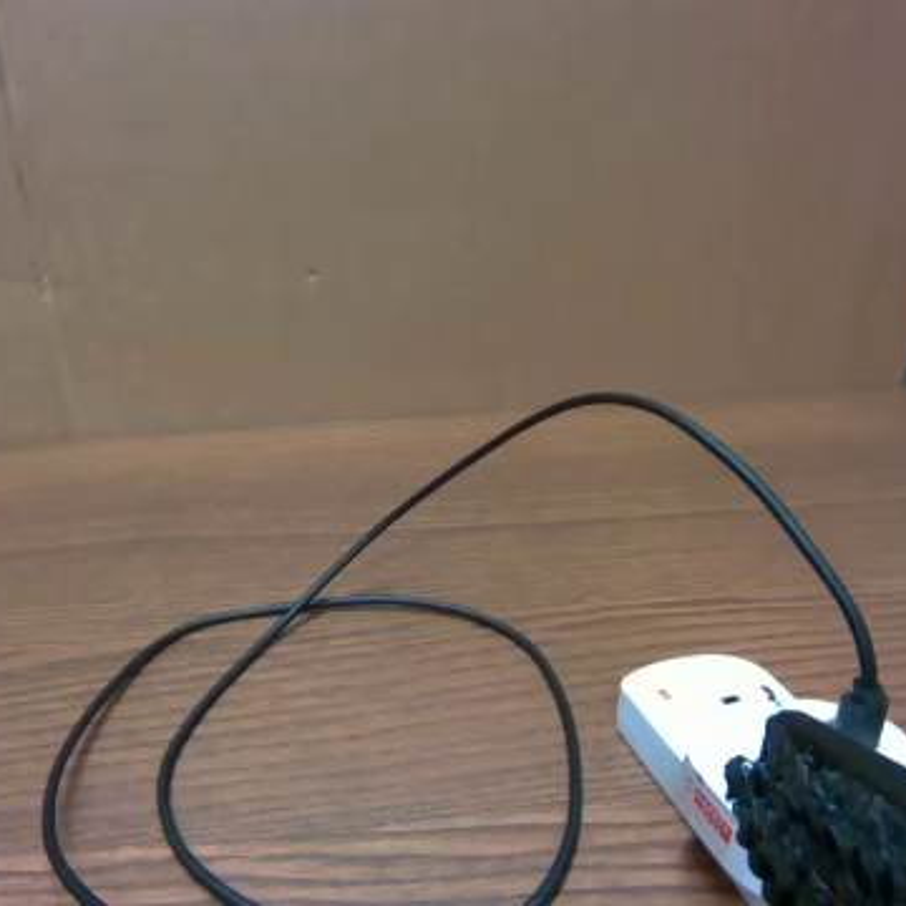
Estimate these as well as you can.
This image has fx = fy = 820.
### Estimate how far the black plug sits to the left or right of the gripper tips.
right: 14.9 cm

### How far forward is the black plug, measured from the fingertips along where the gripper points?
~11.8 cm

